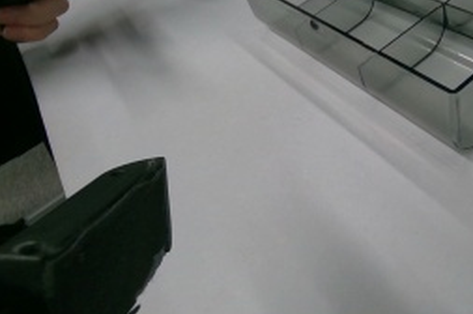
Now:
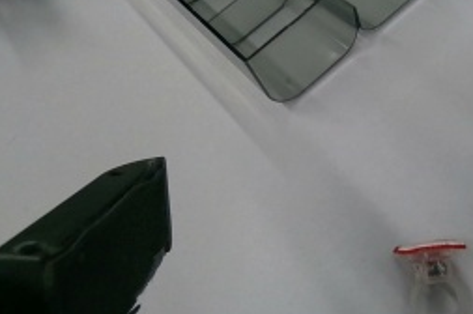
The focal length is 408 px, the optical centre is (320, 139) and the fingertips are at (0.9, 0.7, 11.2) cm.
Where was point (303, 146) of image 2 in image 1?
out of view
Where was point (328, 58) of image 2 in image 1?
out of view
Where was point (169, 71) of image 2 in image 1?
[306, 118]
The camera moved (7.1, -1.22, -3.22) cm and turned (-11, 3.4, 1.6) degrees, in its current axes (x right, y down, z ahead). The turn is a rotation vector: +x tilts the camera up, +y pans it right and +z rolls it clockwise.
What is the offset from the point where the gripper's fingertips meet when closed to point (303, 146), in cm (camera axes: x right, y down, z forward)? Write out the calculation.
Same point in image 1: out of view, so can't triangulate
Depth ≈ 20.1 cm
Right of the camera = (x − centre x) × depth ÷ focal length = (303 − 320) × 20.1 ÷ 408 = -0.8 cm
Down from the camera = (y − centre y) × depth ÷ focal length = (146 − 139) × 20.1 ÷ 408 = 0.3 cm
From the fingertips = (right, down, depth) − fingertips = (-0.8, 0.3, 20.1) − (0.9, 0.7, 11.2) = (-1.7, -0.4, 8.9) cm
If I closed now, would that point be between the fingertips? no
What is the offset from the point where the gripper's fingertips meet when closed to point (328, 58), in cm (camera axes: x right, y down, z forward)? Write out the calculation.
Same point in image 1: out of view, so can't triangulate
Depth ≈ 21.3 cm
Right of the camera = (x − centre x) × depth ÷ focal length = (328 − 320) × 21.3 ÷ 408 = 0.4 cm
Down from the camera = (y − centre y) × depth ÷ focal length = (58 − 139) × 21.3 ÷ 408 = -4.2 cm
From the fingertips = (right, down, depth) − fingertips = (0.4, -4.2, 21.3) − (0.9, 0.7, 11.2) = (-0.5, -4.9, 10.1) cm
If I closed now, would that point be between the fingertips? no
